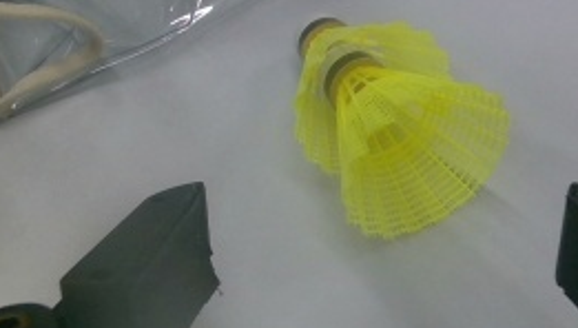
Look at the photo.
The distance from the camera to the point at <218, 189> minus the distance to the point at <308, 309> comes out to four centimetres.
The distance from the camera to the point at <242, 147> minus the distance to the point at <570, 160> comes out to four centimetres.
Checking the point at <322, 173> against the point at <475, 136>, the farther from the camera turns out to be the point at <322, 173>.
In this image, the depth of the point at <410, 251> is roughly eighteen centimetres.
